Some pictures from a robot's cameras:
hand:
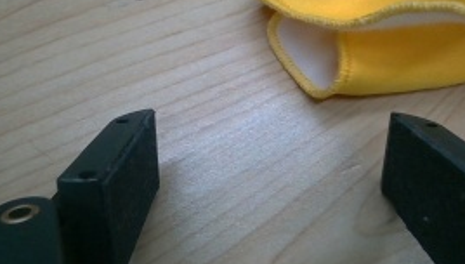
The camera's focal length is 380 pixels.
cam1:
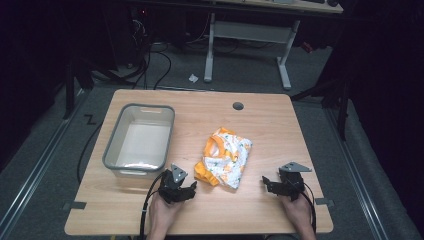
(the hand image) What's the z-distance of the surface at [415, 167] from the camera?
I'd estimate 80 mm.
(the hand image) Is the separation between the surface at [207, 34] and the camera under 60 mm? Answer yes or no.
No.
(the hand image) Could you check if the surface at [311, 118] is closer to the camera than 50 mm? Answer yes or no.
No.
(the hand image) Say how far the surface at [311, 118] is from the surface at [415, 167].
Around 41 mm.
